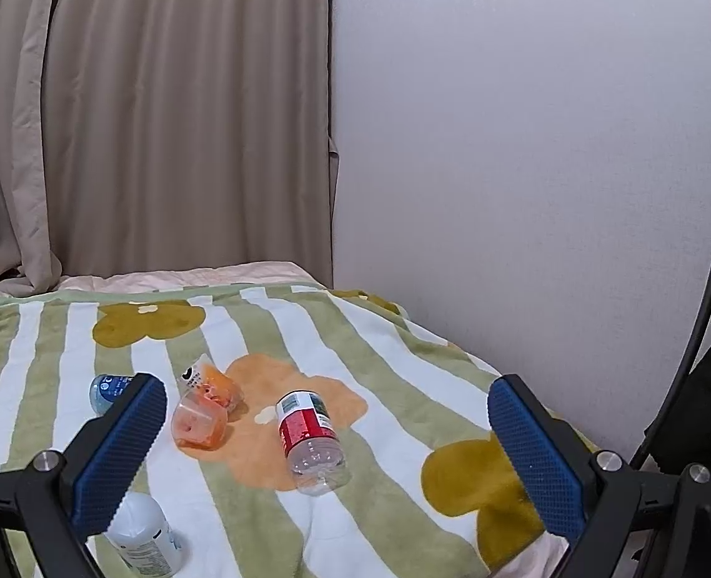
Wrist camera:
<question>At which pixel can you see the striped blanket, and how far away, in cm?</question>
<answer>x=387, y=543, 30.4 centimetres</answer>
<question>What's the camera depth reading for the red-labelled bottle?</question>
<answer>The red-labelled bottle lies at roughly 37.8 centimetres from the camera.</answer>
